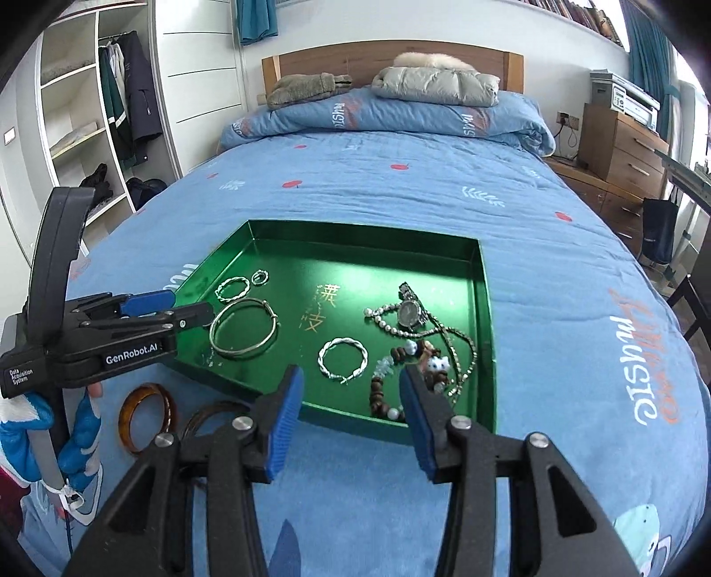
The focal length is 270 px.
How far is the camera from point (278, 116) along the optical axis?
1.025 m

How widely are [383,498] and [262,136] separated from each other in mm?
1393

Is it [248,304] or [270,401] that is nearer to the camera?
[270,401]

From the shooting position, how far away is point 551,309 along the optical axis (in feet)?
0.776

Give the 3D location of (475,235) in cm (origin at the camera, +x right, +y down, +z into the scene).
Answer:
(17.6, -9.0, 35.2)

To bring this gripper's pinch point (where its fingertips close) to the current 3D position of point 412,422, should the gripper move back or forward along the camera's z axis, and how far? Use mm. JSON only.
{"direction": "back", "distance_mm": 39}

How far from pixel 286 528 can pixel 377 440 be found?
0.286 ft

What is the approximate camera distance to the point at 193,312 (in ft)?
0.582

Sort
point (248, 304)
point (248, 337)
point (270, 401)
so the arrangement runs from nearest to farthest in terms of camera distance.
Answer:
point (270, 401) < point (248, 337) < point (248, 304)

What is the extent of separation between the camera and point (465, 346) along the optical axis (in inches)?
8.48

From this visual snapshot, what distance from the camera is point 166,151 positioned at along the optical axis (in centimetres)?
106.9

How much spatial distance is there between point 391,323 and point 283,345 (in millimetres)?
96

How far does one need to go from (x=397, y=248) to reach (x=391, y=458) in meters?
0.228

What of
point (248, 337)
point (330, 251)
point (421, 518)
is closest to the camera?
point (421, 518)

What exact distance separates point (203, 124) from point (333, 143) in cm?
100.2

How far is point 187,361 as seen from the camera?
0.588ft

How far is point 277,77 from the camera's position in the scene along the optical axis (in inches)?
49.32

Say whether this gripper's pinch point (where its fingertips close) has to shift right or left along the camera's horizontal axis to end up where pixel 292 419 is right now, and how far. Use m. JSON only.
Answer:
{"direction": "left", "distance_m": 0.023}

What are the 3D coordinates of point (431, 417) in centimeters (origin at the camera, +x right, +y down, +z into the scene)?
(2.6, 3.8, 7.9)

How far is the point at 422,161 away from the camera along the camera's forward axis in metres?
0.622

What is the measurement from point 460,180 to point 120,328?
0.604 metres

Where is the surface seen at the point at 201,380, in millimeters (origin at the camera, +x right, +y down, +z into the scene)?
(-127, 69, 198)

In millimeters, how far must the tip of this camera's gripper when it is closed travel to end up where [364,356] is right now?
84

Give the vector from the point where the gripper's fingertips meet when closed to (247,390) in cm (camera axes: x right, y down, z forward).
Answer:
(-7.3, 2.6, 4.0)

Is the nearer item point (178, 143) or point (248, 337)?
point (248, 337)

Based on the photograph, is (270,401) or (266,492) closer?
(270,401)

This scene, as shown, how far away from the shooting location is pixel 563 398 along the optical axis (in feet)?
0.540
